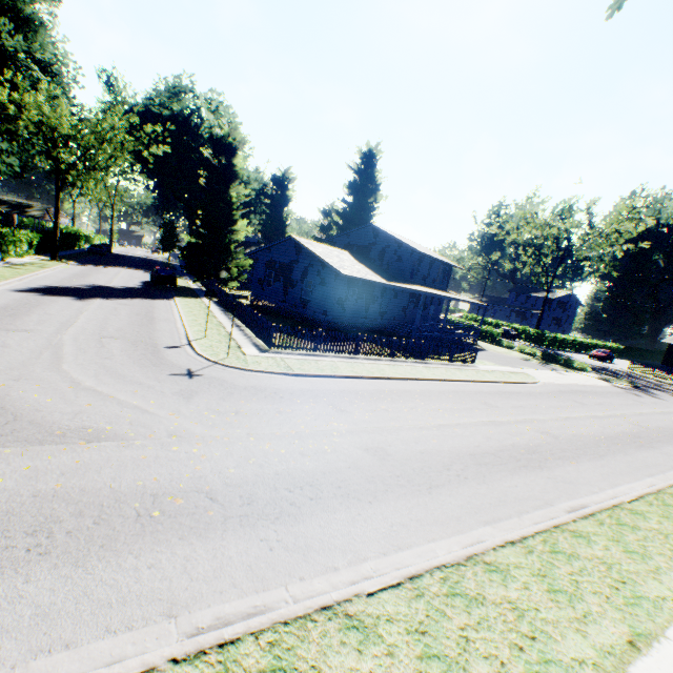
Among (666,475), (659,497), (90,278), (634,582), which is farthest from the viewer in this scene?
(90,278)

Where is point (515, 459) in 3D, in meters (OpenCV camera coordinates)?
(5.28, 3.61, 9.91)

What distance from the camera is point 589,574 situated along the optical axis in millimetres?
5711

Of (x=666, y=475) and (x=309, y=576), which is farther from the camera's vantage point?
(x=666, y=475)

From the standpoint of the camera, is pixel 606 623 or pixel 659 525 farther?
pixel 659 525

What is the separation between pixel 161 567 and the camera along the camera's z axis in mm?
4414

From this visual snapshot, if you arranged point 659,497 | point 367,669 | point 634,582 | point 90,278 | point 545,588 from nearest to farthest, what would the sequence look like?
point 367,669, point 545,588, point 634,582, point 659,497, point 90,278

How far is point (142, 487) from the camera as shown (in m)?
5.73

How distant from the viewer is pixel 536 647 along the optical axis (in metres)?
4.26

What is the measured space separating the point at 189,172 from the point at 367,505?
5961 centimetres

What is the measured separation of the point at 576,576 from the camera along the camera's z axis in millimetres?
5602

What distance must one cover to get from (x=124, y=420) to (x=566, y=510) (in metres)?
10.3

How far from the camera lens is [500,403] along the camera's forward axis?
15.5 m

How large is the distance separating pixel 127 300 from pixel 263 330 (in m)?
10.6

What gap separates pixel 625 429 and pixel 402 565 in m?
15.9

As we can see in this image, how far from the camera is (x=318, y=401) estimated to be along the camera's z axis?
1123cm

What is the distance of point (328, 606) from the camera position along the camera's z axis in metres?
4.24

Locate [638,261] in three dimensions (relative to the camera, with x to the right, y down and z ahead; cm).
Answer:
(6514, -1620, 7250)

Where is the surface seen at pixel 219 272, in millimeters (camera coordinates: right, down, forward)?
(-11455, -6215, 32875)

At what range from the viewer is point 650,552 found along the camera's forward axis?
6.65 metres

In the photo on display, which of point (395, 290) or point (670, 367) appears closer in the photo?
point (395, 290)

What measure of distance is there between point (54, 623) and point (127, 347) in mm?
10598

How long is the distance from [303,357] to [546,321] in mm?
70976
